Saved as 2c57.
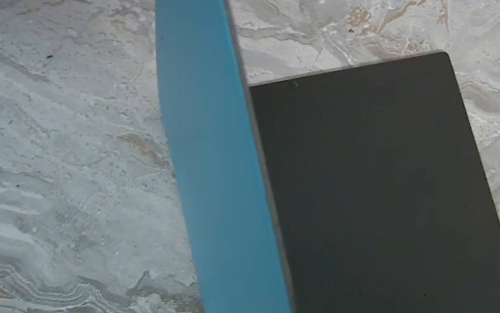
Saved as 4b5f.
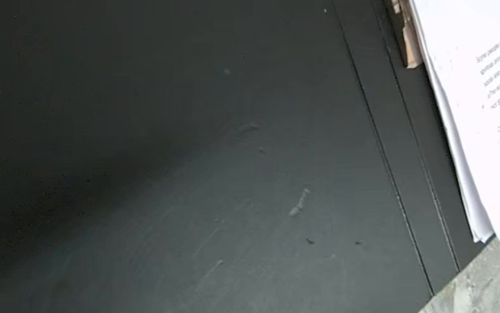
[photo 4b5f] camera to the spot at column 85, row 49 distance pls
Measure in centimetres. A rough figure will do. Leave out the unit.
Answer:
14
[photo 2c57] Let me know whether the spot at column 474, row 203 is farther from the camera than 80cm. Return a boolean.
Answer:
false
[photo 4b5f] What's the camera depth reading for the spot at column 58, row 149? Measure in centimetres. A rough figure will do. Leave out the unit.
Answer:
14
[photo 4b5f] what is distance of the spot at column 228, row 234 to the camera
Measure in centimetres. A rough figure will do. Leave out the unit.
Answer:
16
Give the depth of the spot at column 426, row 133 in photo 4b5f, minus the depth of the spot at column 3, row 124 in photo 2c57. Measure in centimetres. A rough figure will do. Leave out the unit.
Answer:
-11
